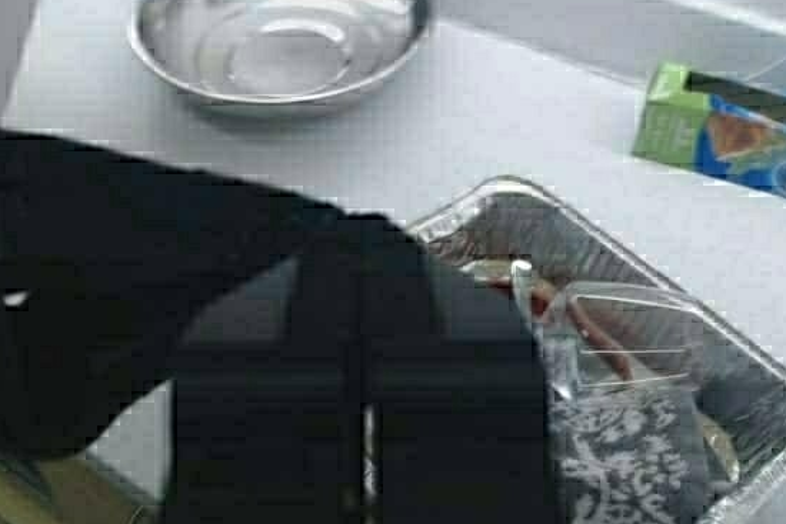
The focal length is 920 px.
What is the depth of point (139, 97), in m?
0.81
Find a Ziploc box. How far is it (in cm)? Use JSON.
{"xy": [729, 130], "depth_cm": 70.2}
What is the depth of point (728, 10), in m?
0.71
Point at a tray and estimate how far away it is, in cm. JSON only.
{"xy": [762, 404], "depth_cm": 56.1}
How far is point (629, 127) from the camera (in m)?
0.78
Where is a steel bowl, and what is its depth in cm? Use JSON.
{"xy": [282, 23], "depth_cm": 86.8}
